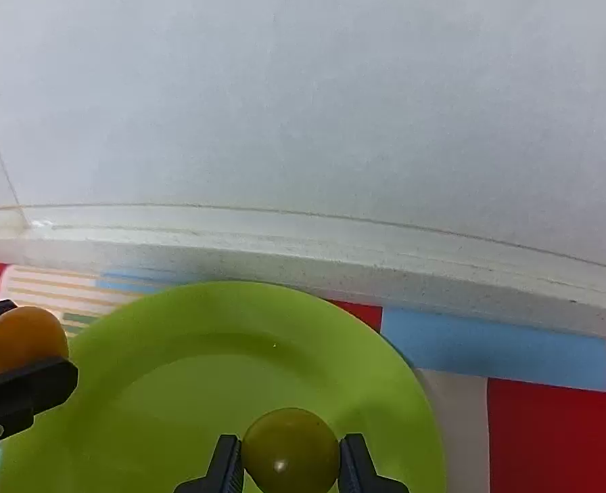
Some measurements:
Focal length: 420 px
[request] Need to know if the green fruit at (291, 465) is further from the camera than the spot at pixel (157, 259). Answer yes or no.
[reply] no
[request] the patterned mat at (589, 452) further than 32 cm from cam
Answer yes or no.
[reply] no
